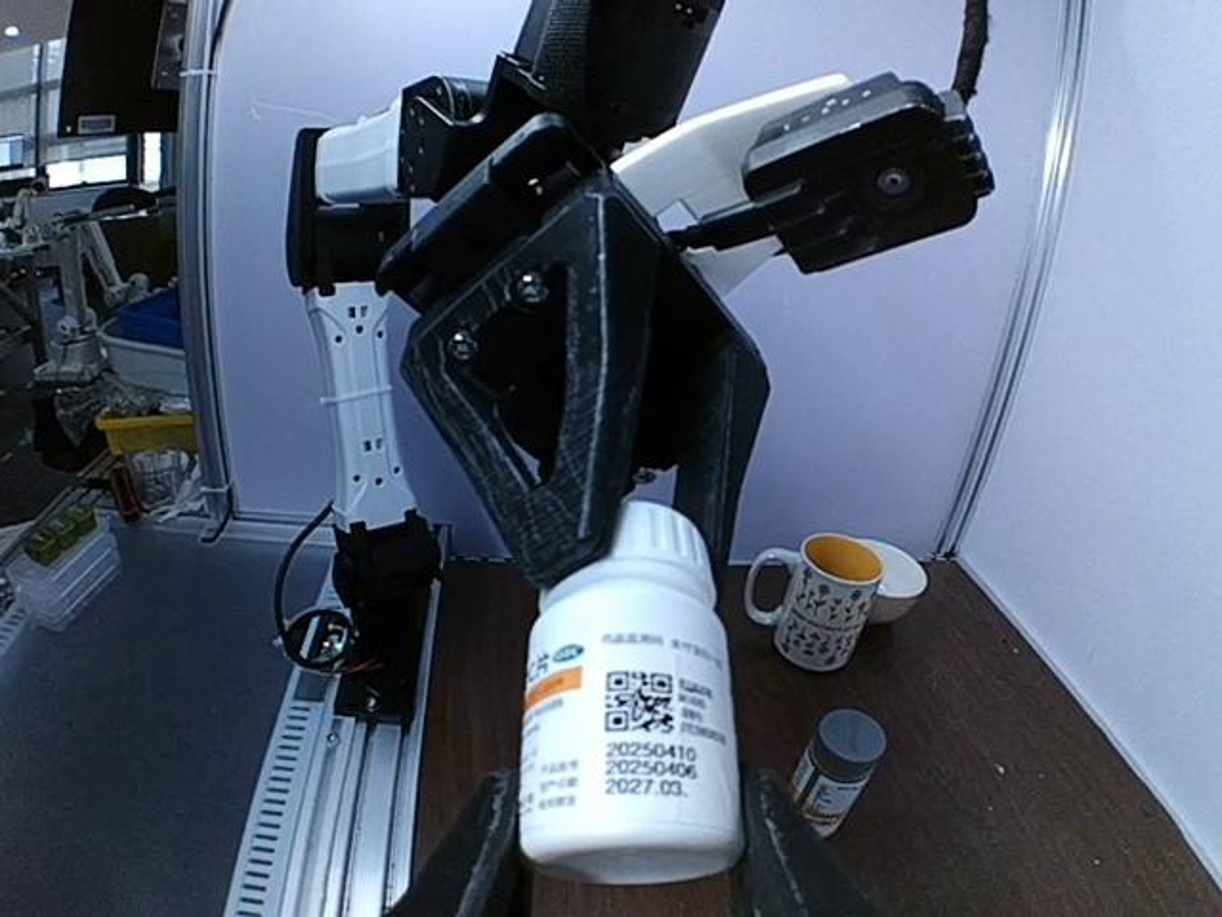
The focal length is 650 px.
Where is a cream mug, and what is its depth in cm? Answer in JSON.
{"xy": [821, 616], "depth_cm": 58.7}
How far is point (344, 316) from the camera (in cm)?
45.4
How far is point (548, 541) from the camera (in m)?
0.104
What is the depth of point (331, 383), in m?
0.463
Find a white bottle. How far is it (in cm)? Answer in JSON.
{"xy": [631, 749], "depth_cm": 7.6}
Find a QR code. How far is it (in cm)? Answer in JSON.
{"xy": [638, 696], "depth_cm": 8.2}
